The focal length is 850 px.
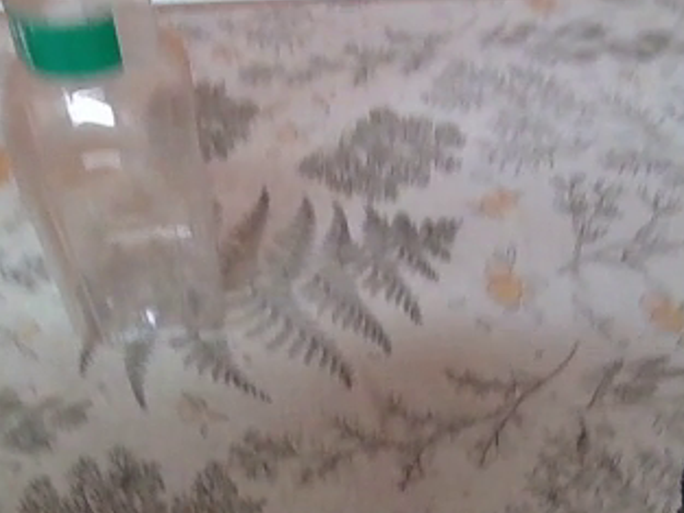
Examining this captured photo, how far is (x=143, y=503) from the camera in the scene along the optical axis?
0.27 metres

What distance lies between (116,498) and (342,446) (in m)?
0.07

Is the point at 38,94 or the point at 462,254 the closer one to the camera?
the point at 38,94

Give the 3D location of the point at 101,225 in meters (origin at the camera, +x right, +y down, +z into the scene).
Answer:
(-0.075, -0.010, 0.259)

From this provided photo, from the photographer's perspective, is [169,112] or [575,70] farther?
[575,70]

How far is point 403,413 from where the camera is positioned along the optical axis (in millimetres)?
292

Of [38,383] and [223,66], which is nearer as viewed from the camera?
[38,383]

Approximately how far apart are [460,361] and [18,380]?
156 millimetres

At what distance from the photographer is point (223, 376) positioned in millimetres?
299

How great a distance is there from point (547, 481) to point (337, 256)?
0.371 ft

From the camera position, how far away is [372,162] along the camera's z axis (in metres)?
0.37

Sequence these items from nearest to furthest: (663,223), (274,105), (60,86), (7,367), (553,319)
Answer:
(60,86) → (7,367) → (553,319) → (663,223) → (274,105)

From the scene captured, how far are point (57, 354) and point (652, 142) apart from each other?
0.870 feet

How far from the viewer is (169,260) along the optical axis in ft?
0.90

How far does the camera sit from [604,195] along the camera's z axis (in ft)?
1.19

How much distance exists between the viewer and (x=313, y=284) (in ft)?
1.07

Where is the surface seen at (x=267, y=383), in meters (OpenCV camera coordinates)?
(-0.026, 0.044, 0.298)

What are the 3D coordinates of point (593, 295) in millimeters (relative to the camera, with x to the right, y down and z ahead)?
(92, 14, 327)

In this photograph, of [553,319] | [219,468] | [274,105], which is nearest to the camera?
[219,468]

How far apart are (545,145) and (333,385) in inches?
6.10

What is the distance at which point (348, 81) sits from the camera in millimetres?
409

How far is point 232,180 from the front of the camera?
363 mm

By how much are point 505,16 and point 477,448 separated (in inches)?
9.89
